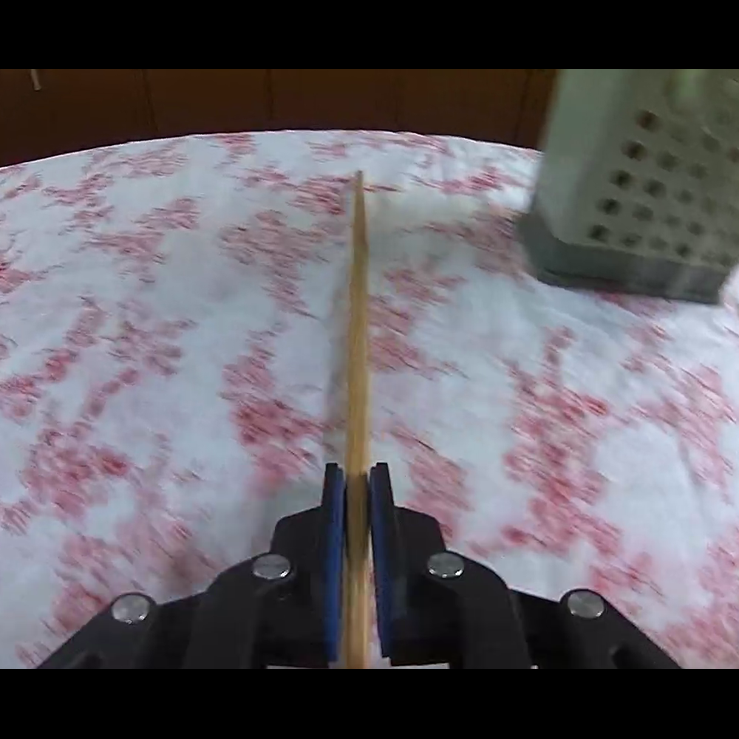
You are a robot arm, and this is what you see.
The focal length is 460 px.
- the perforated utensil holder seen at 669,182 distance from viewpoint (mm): 145
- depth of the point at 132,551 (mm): 108
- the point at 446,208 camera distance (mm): 221
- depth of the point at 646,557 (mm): 116
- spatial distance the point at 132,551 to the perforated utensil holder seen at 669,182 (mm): 232
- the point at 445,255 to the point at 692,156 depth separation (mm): 63
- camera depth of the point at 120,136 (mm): 1130
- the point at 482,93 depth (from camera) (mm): 1104
